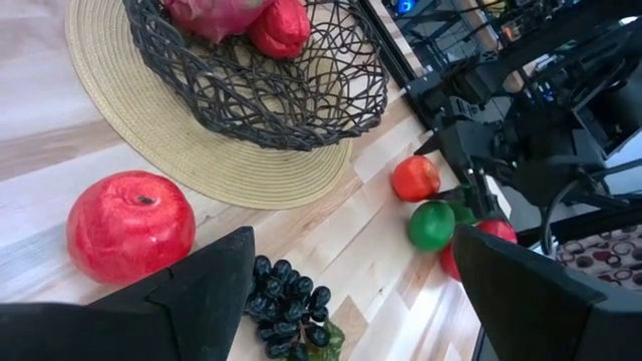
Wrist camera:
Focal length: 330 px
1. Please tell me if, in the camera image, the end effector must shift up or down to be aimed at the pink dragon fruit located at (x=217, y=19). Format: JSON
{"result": "up"}
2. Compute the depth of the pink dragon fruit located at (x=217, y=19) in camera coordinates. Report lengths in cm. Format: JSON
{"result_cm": 33.4}
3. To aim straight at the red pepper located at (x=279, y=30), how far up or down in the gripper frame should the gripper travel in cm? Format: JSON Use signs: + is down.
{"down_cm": -9.7}
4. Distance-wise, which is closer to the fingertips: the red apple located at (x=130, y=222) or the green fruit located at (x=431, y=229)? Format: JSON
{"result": "red apple"}
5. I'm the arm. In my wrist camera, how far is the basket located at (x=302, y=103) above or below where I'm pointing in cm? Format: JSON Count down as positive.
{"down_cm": -0.5}
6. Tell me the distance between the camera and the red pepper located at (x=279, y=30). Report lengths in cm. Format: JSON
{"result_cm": 39.9}
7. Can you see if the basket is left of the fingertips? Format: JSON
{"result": true}
